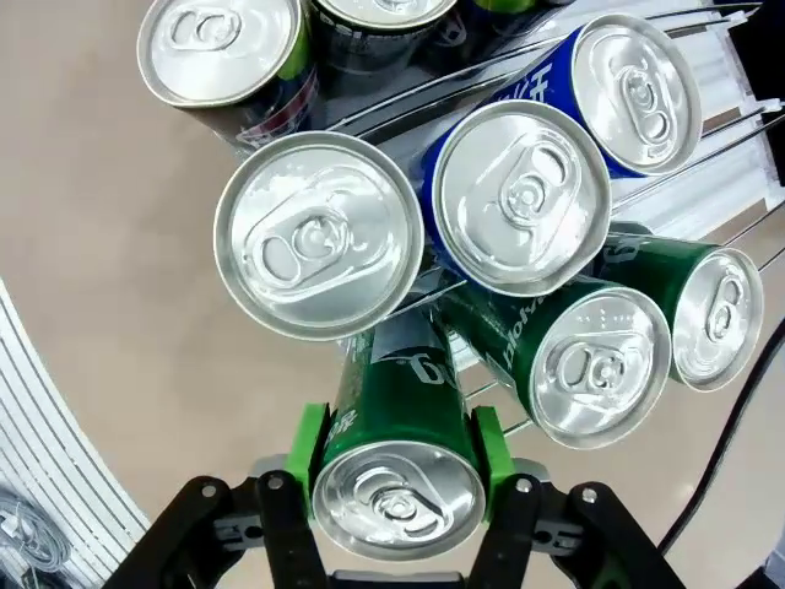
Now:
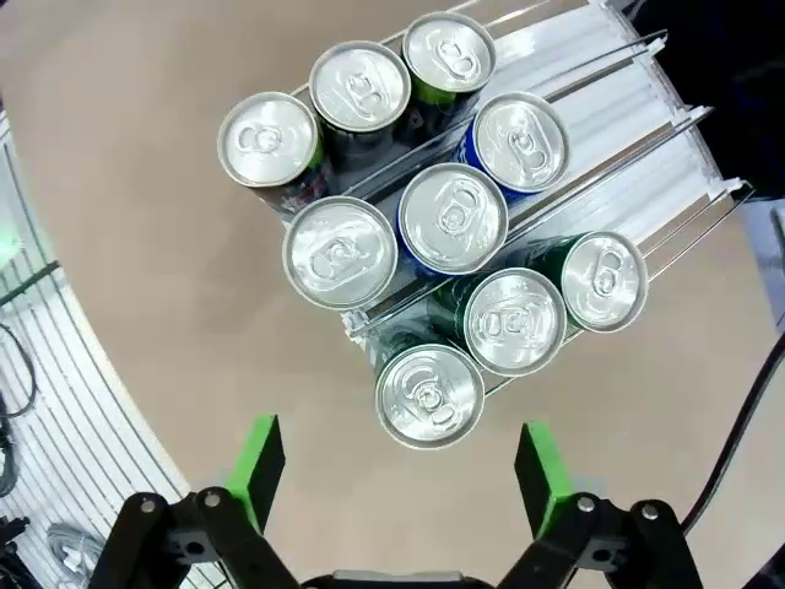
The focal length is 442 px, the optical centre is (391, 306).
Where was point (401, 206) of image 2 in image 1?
[439, 164]
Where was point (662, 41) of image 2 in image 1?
[746, 15]
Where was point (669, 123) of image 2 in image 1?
[737, 108]
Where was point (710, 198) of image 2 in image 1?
[769, 205]
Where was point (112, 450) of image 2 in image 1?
[45, 413]
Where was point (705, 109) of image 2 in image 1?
[781, 104]
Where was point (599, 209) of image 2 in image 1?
[655, 195]
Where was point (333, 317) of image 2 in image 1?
hidden
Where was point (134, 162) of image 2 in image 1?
[67, 74]
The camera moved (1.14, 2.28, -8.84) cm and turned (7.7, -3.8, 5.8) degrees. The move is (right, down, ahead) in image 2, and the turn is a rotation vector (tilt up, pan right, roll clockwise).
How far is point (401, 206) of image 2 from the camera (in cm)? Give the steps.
In image 1: (439, 164)
Lens distortion: small
Corrected for the turn = (439, 164) rotated by (-7.7, 3.8, -5.8) degrees = (455, 221)
Disparity in x = 455 - 401 = 54 px
Pixels from centre = 455 - 391 = 64 px
Depth = (focal length × move right - pixels from centre × move ahead) / disparity = (442 × 1.14 - 64 × (-8.84)) / 54 = (503.88 - (-565.76)) / 54 = 1069.64 / 54 = 19.8 cm
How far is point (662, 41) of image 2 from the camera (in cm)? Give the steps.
In image 1: (746, 15)
Lens distortion: too large to triangulate
Depth by eye ≈ 29.6 cm
